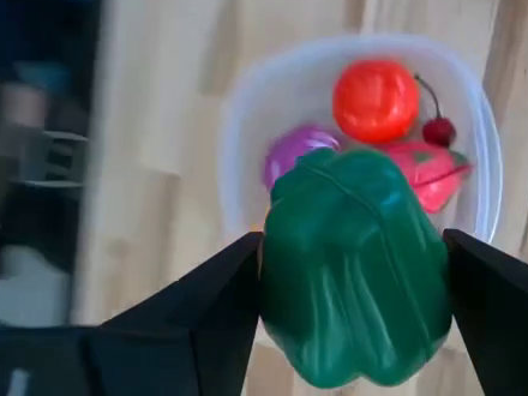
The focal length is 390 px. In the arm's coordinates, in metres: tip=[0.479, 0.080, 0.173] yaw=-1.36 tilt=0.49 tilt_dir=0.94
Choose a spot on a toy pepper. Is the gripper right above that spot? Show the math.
Toy pepper: pixel (354, 299)
Going straight down, the gripper lands at: (358, 247)
Gap right in the picture ~ 0.006 m
Gap up in the picture ~ -0.006 m
Picture right, in the arm's axes = (cos(yaw), sin(yaw)) = (cos(-1.36), sin(-1.36)) = (0.209, -0.978)
Picture up, in the arm's axes = (-sin(yaw), cos(yaw)) = (0.978, 0.209)
Move = gap right * picture right + gap up * picture up = 0.006 * (0.209, -0.978) + (-0.006) * (0.978, 0.209) = (-0.005, -0.007) m
Goal = tip + move = (0.479, 0.080) + (-0.005, -0.007) = (0.474, 0.073) m
Length of the move = sqrt((-0.005)**2 + (-0.007)**2) = 0.009 m
Lined up (within 0.02 m)? 0.009 < 0.02, so yes
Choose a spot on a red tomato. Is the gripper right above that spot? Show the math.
Red tomato: pixel (376, 103)
Going straight down, the gripper lands at: (358, 247)
Gap right in the picture ~ -0.019 m, ignoring height (the point only appears right of the landing spot because of the viewpoint)
Gap up in the picture ~ 0.063 m
Picture right, in the arm's axes = (cos(yaw), sin(yaw)) = (cos(-1.36), sin(-1.36)) = (0.209, -0.978)
Picture up, in the arm's axes = (-sin(yaw), cos(yaw)) = (0.978, 0.209)
Move = gap right * picture right + gap up * picture up = -0.019 * (0.209, -0.978) + 0.063 * (0.978, 0.209) = (0.058, 0.032) m
Goal = tip + move = (0.479, 0.080) + (0.058, 0.032) = (0.537, 0.112) m
Length of the move = sqrt(0.058**2 + 0.032**2) = 0.066 m
Lined up (within 0.02 m)? 0.066 >= 0.02, so no
